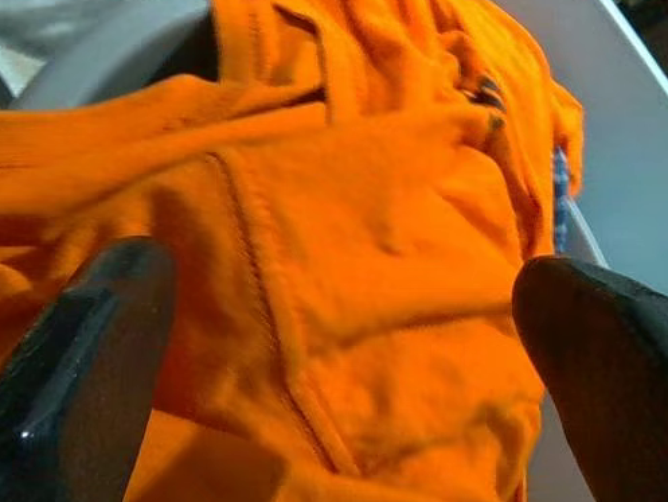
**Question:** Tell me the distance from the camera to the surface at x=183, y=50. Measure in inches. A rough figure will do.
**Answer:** 7

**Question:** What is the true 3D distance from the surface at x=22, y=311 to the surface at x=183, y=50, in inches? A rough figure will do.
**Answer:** 5

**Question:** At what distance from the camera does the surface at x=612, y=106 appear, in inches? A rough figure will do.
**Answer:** 14

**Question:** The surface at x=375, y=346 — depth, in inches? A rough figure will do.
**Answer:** 6

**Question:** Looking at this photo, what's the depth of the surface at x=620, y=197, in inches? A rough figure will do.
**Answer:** 15

